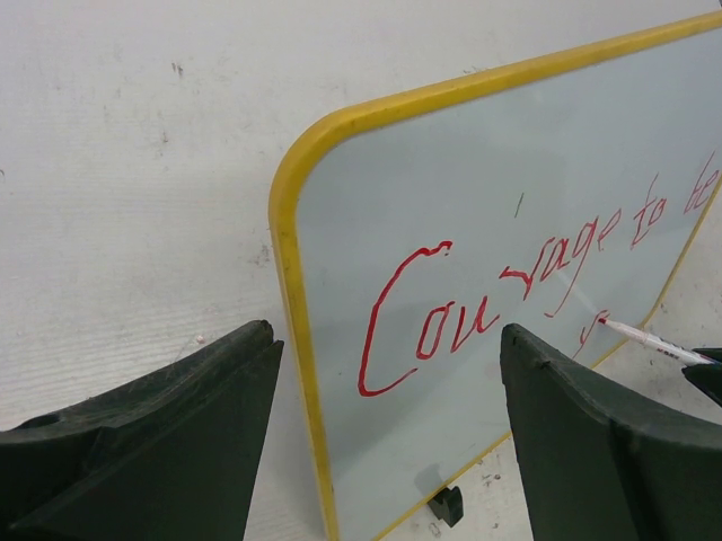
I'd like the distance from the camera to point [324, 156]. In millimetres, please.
It's 130 mm away.

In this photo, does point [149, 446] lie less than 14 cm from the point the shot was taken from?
yes

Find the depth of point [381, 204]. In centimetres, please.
Looks like 15.2 cm.

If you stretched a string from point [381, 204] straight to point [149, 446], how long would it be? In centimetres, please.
It's about 9.6 cm.

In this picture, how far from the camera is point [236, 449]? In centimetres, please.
Around 11.7 cm.

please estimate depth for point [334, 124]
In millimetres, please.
Roughly 127 mm.

